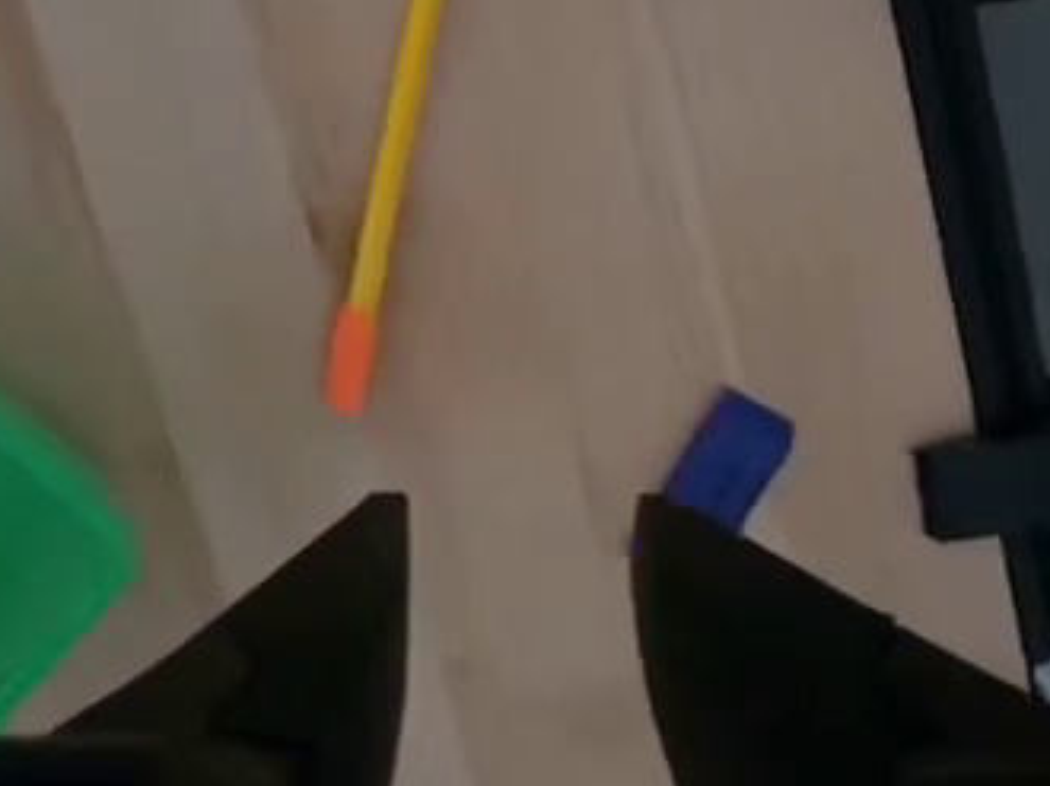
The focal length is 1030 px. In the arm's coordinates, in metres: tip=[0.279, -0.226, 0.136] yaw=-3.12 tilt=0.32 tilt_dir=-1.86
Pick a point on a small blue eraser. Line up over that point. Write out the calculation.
Small blue eraser: pixel (739, 447)
Where the gripper would land: (432, 425)
Error right in the image ≈ 0.076 m
Error up in the image ≈ -0.006 m
Image right, in the arm's axes = (cos(yaw), sin(yaw)) = (cos(-3.12), sin(-3.12)) = (-1.000, -0.022)
Image up, in the arm's axes = (-sin(yaw), cos(yaw)) = (0.022, -1.000)
Move = error right * image right + error up * image up = 0.076 * (-1.000, -0.022) + (-0.006) * (0.022, -1.000) = (-0.076, 0.004) m
Target = tip + move = (0.279, -0.226) + (-0.076, 0.004) = (0.203, -0.222) m
Distance to move = sqrt((-0.076)^2 + 0.004^2) = 0.076 m
Lined up before moving (within 0.02 m)? 0.076 >= 0.02, so no
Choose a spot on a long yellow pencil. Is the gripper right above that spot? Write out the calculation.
Long yellow pencil: pixel (351, 361)
Where the gripper would land: (432, 425)
Error right in the image ≈ -0.020 m
Error up in the image ≈ 0.016 m
Image right, in the arm's axes = (cos(yaw), sin(yaw)) = (cos(-3.12), sin(-3.12)) = (-1.000, -0.022)
Image up, in the arm's axes = (-sin(yaw), cos(yaw)) = (0.022, -1.000)
Move = error right * image right + error up * image up = -0.020 * (-1.000, -0.022) + 0.016 * (0.022, -1.000) = (0.020, -0.016) m
Target = tip + move = (0.279, -0.226) + (0.020, -0.016) = (0.299, -0.242) m
Distance to move = sqrt(0.020^2 + (-0.016)^2) = 0.026 m
Lined up (within 0.02 m)? 0.026 >= 0.02, so no
